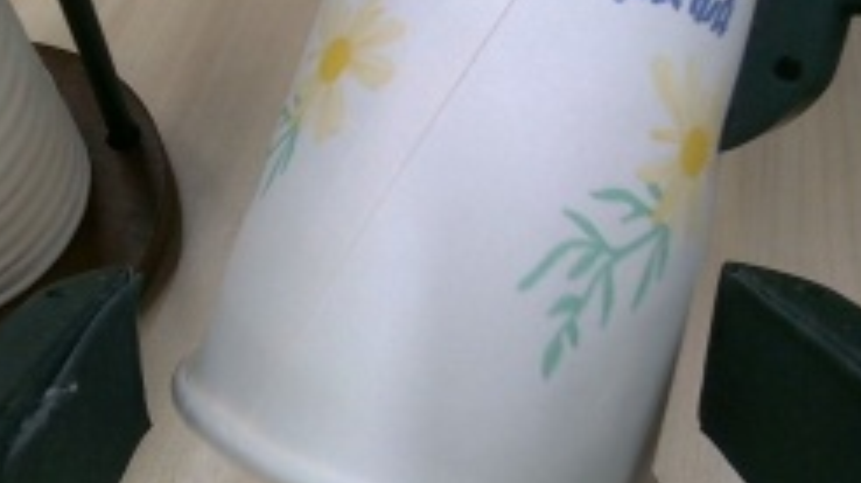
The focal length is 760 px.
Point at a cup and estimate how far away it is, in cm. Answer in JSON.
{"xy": [428, 365], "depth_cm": 7.9}
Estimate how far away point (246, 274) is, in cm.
9.2
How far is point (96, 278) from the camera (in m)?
0.093
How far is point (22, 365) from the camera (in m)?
0.073
